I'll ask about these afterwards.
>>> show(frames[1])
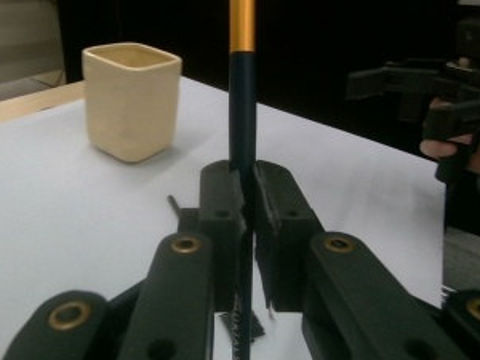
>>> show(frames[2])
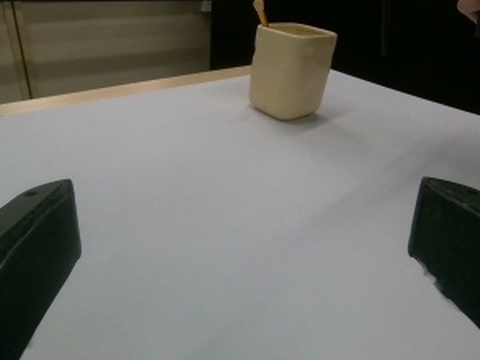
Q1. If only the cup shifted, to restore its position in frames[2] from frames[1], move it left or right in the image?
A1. right

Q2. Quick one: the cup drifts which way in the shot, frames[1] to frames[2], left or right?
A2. right

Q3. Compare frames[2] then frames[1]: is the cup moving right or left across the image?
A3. left

